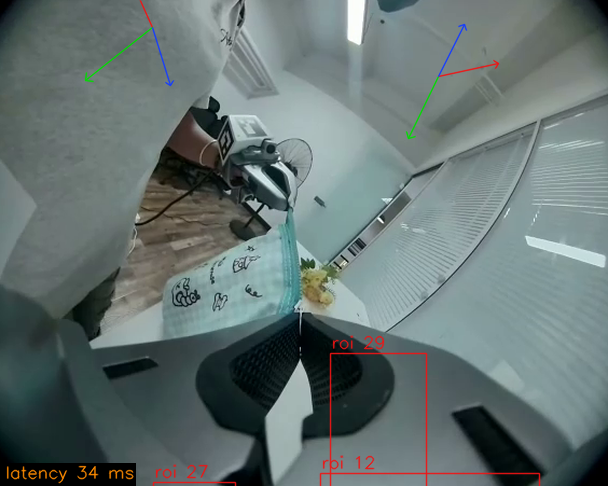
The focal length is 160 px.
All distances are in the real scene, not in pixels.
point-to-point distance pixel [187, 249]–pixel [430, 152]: 3.52 m
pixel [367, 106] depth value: 2.14 m
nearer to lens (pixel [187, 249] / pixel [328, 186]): pixel [187, 249]
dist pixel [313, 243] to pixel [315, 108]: 2.34 m
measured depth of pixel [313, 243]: 2.69 m
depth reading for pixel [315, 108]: 2.28 m
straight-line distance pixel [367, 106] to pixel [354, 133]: 0.60 m
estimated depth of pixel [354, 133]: 2.26 m
